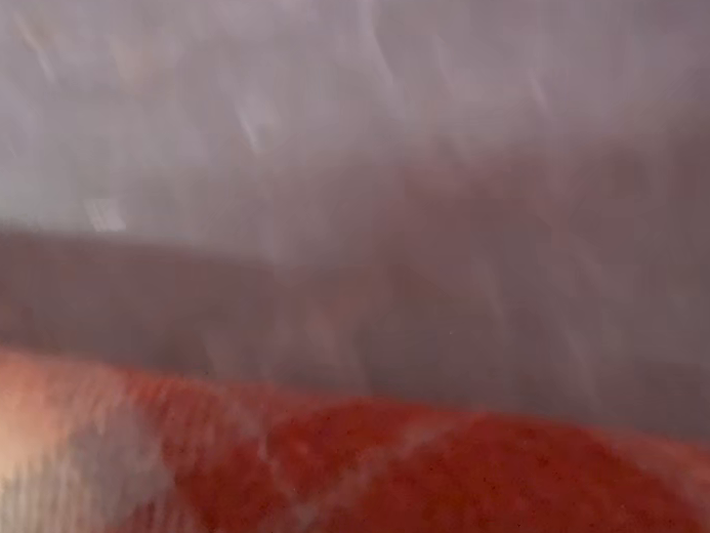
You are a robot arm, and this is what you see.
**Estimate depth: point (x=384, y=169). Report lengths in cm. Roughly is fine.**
12 cm.

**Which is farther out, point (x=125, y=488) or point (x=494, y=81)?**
Point (x=494, y=81).

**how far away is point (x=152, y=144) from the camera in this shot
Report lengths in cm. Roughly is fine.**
13 cm.

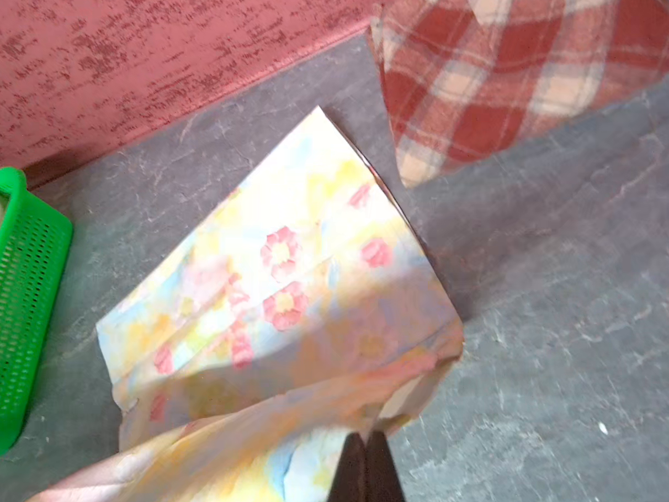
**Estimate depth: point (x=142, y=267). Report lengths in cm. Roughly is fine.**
50 cm.

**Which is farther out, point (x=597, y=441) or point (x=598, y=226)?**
Point (x=598, y=226).

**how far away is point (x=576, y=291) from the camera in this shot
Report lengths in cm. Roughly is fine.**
27 cm.

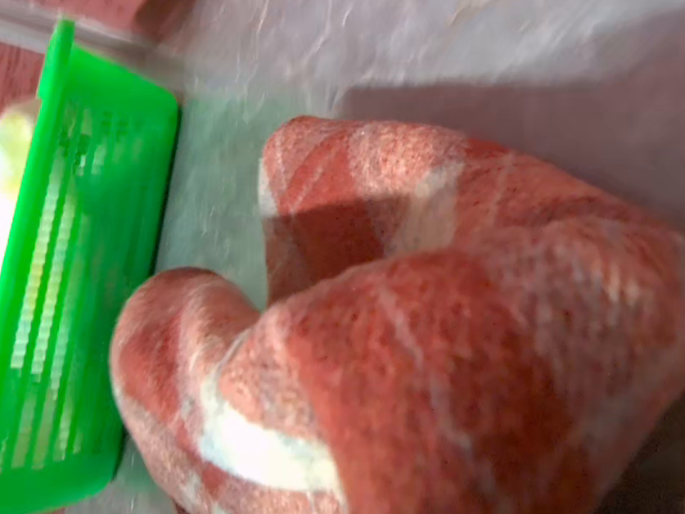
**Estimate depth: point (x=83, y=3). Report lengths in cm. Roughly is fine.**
64 cm.

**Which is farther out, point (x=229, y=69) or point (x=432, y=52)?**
Point (x=229, y=69).

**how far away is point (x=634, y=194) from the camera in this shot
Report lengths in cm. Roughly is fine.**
11 cm.

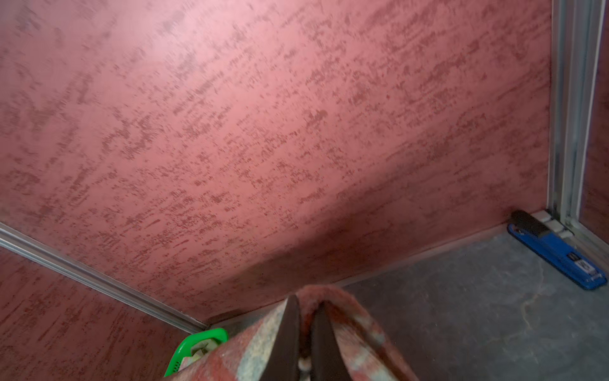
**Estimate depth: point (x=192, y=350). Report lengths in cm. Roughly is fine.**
72 cm.

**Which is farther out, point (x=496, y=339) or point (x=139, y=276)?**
Point (x=139, y=276).

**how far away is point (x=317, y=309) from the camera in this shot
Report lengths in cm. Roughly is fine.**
8 cm.

